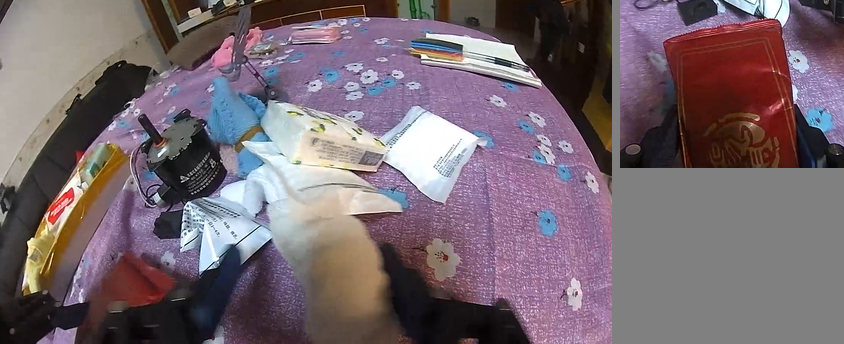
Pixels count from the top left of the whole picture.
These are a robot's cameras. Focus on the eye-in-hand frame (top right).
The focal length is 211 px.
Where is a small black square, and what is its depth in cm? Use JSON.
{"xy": [699, 8], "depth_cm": 18.6}
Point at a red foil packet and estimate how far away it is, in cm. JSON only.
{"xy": [741, 120], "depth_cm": 10.5}
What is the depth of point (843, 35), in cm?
19.8
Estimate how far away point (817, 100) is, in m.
0.156
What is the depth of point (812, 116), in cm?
14.9
